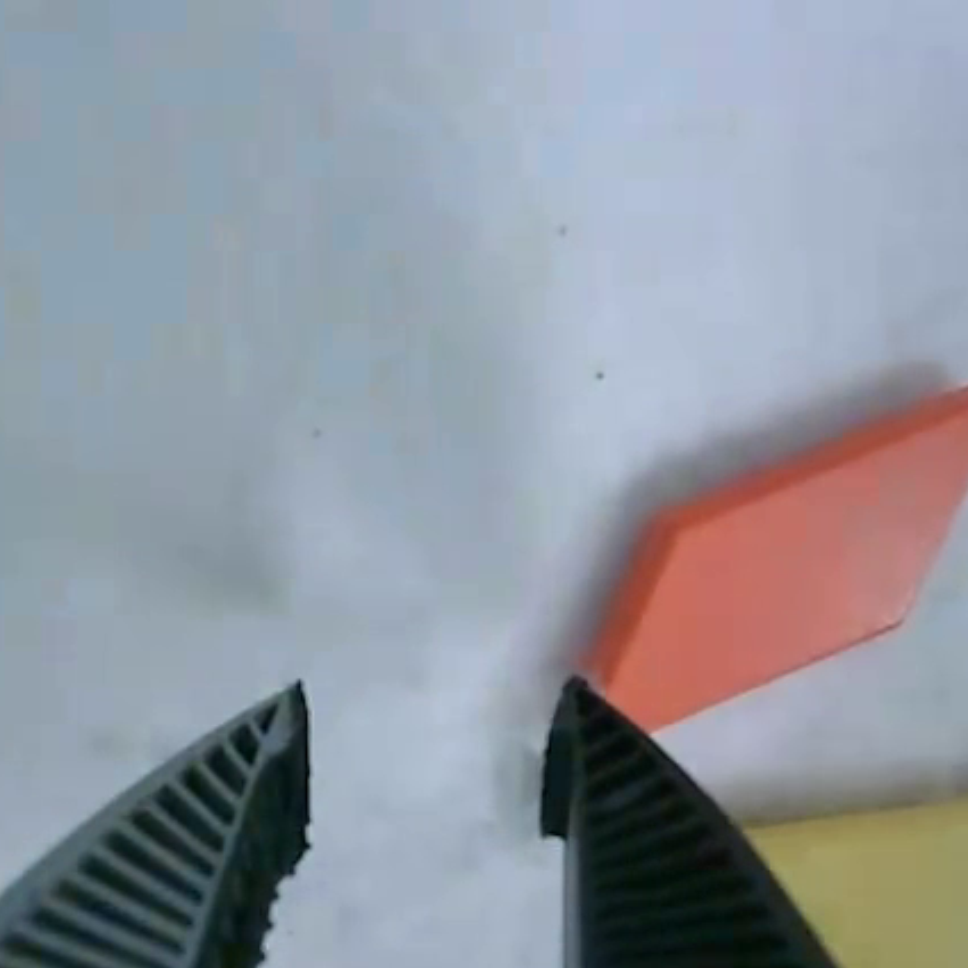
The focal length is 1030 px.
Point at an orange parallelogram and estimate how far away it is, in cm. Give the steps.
Location: (802, 556)
Endpoints: (770, 466), (848, 648)
Span in the image = √((848 − 770)² + (648 − 466)²) = 198 px
Actual span ≈ 2.6 cm
Distance = focal length × actual span / span in the image = 1030 × 2.6 / 198 = 13.5 cm
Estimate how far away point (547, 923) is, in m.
0.151
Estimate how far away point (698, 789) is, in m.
0.105
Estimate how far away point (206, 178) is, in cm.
12.9
